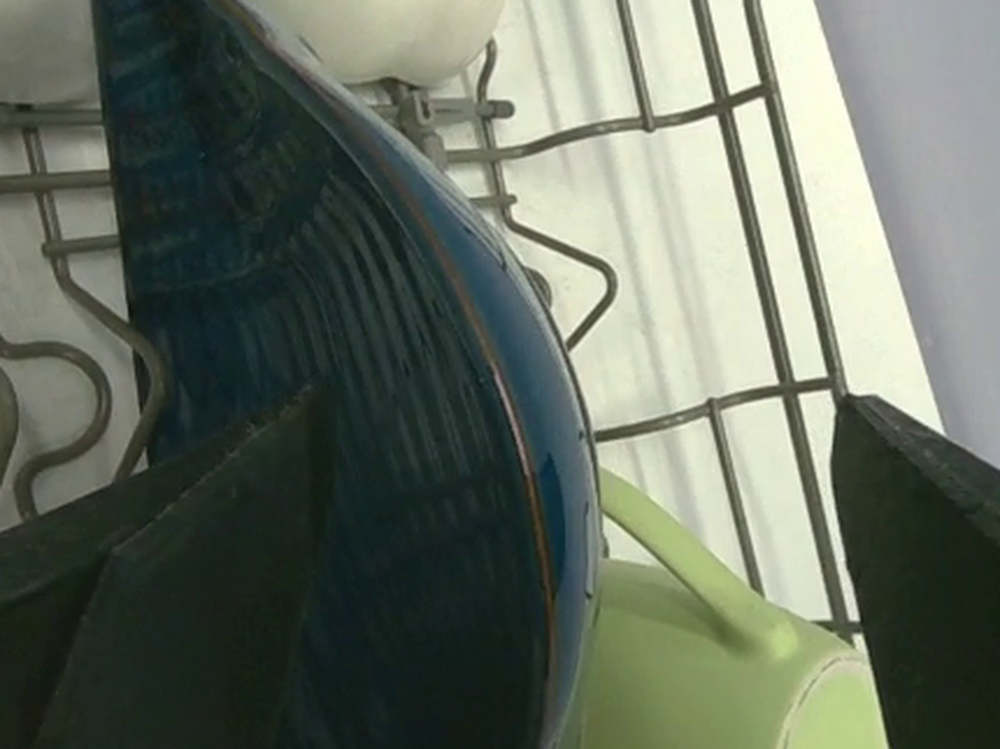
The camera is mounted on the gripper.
Input: Should you shift left or right to be lined up with the dark blue dish at (317, 266)?
Output: left
Input: Tell me the along-axis distance from the gripper's tips to the dark blue dish at (317, 266).
Output: around 24 millimeters
